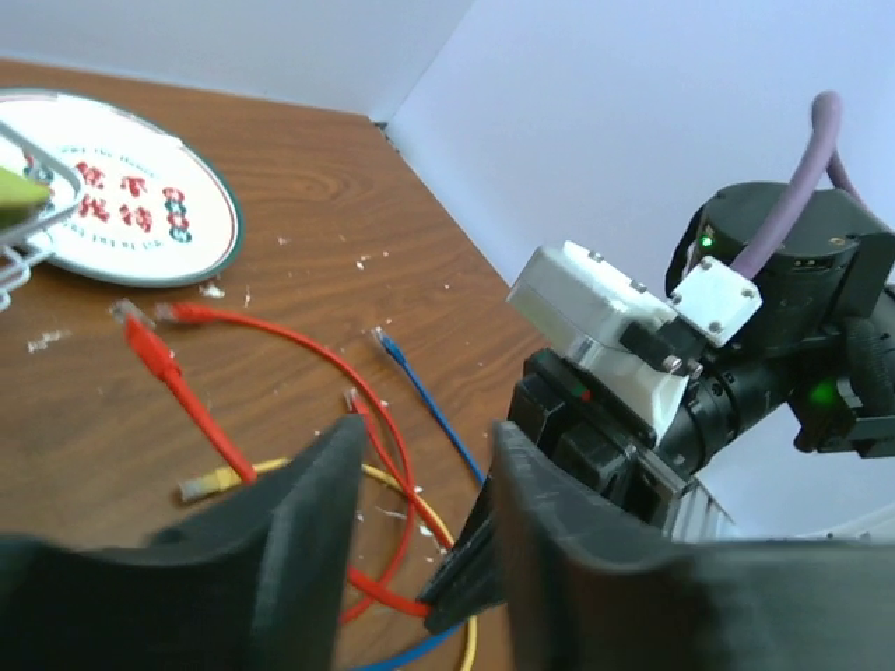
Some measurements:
Would you say the yellow plug at (221,478) sits to the left of the gripper?
Yes.

Moving the plate at (157,220) toward the yellow plug at (221,478): up or down, as seen in the picture?
down

Answer left or right: which side of the hand is the plate at (157,220) on in the photo?
left

